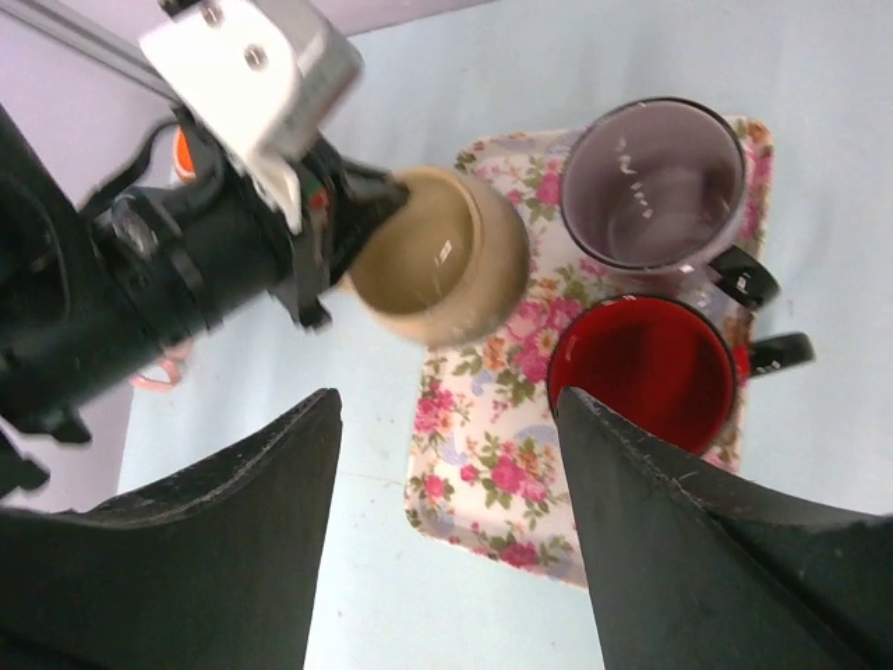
**Question:** If someone wants the gripper to back off from the red mug located at (646, 355), which way, right or left, should they move it in the camera's view?
**Answer:** left

**Question:** To bring the red mug located at (646, 355) within the gripper's grasp, should the gripper travel toward the camera image's left side?
**Answer:** no

